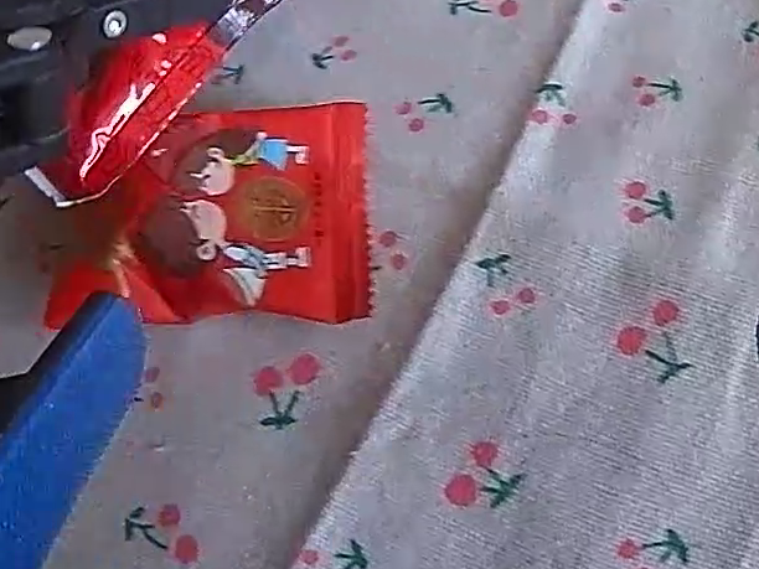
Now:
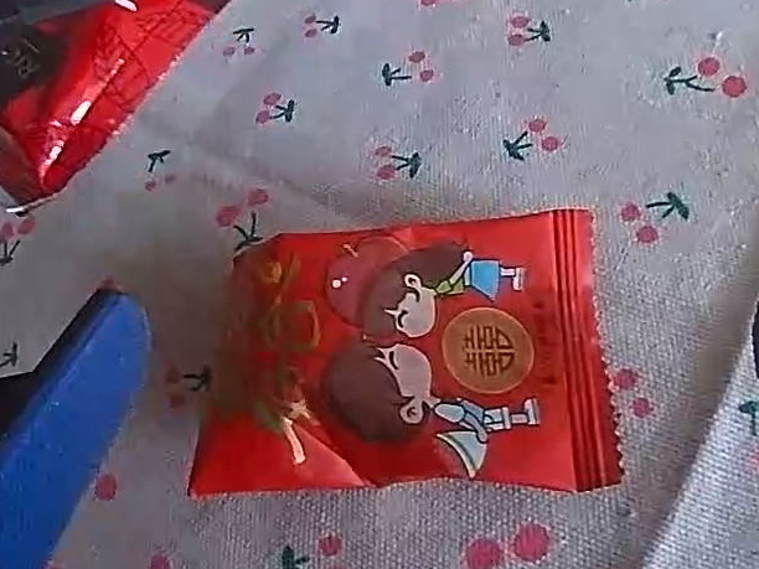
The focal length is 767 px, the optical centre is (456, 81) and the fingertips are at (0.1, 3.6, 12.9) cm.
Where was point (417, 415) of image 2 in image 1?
[209, 254]
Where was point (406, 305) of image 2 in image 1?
[209, 171]
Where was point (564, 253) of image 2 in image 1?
[341, 136]
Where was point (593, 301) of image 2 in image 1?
[364, 175]
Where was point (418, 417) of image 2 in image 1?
[210, 255]
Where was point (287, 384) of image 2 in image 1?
[117, 235]
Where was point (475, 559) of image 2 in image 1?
[260, 382]
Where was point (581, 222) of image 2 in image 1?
[357, 112]
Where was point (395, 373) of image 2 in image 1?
[195, 221]
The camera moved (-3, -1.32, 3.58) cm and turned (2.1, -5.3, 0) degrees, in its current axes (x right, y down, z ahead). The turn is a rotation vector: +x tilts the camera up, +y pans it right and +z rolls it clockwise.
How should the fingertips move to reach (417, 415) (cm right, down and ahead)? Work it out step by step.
Match in image 1: (209, 254)
Lens distortion: too large to triangulate
Estimated depth ≈ 11.5 cm
Right of the camera ≈ -0.6 cm
Down from the camera ≈ 5.4 cm
Offset = (right, down, depth) - fingertips = (-0.6, 5.4, 11.5) - (0.1, 3.6, 12.9) = (-0.7, 1.8, -1.4) cm
Between the fingers? maybe
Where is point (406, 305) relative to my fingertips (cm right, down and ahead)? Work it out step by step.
Match in image 1: (209, 171)
Lens distortion: too large to triangulate
Estimated depth ≈ 12.5 cm
Right of the camera ≈ -0.8 cm
Down from the camera ≈ 3.8 cm
Offset = (right, down, depth) - fingertips = (-0.8, 3.8, 12.5) - (0.1, 3.6, 12.9) = (-0.9, 0.2, -0.4) cm
Between the fingers? yes
